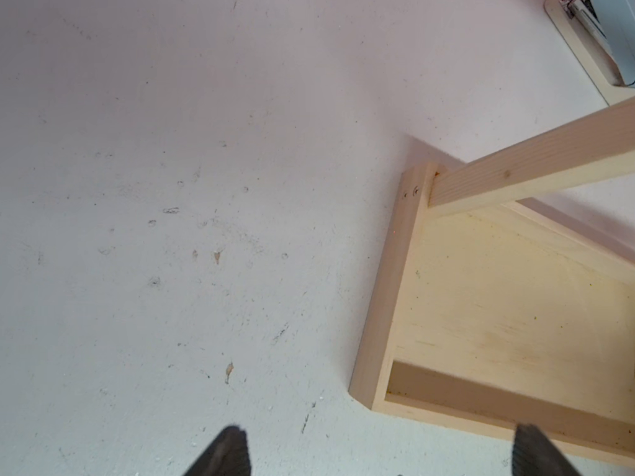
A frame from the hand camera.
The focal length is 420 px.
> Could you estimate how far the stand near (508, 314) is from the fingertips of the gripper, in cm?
26.2 centimetres.
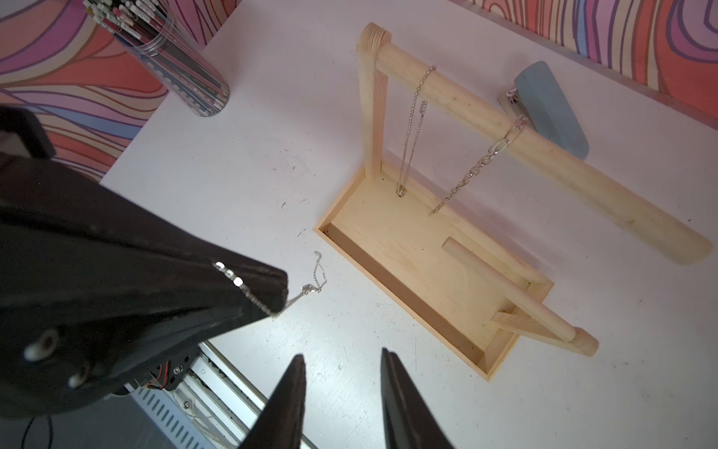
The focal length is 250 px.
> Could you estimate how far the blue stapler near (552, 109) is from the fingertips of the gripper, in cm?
44.1 centimetres.
